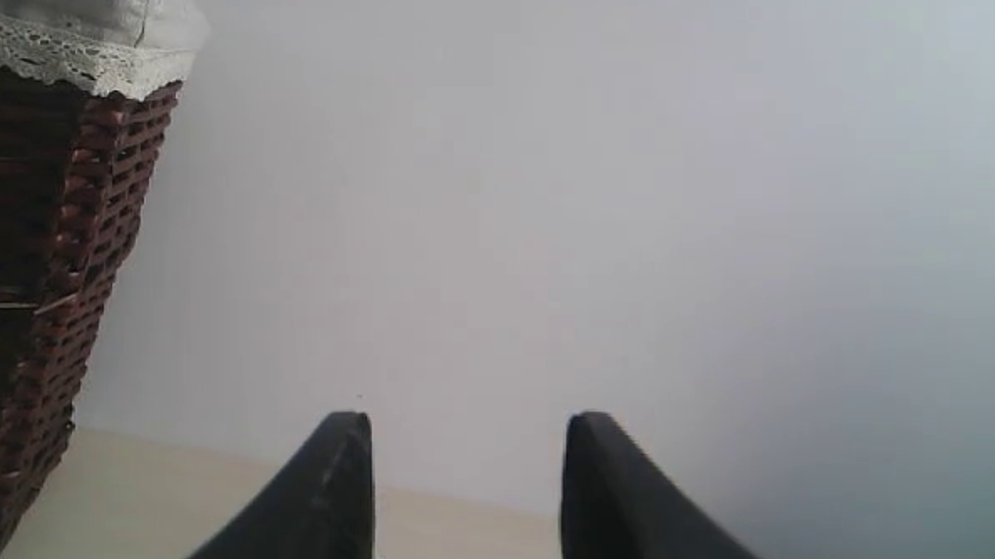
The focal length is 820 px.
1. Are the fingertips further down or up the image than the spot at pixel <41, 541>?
up
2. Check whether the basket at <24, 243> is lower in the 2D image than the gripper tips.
no
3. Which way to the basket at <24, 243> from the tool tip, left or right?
left
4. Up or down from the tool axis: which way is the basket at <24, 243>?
down
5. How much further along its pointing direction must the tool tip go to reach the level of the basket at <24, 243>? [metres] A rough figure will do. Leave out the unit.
0.27
